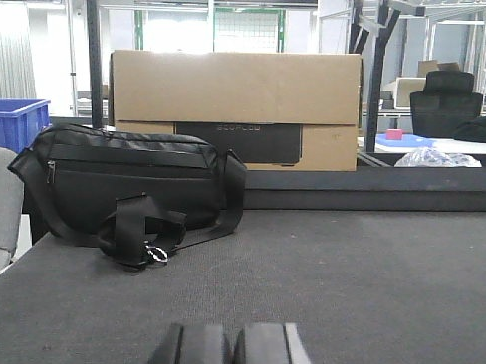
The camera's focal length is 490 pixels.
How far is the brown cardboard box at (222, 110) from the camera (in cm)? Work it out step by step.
Actual size ≈ 44.2 cm
Edges: (113, 108), (358, 113)
Apparent size = √((358 - 113)² + (113 - 108)²) = 245 px
Depth = focal length × actual size / apparent size = 490 × 44.2 / 245 = 88.4 cm
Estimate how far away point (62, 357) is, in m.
0.43
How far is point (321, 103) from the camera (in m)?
0.89
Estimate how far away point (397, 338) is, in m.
0.46
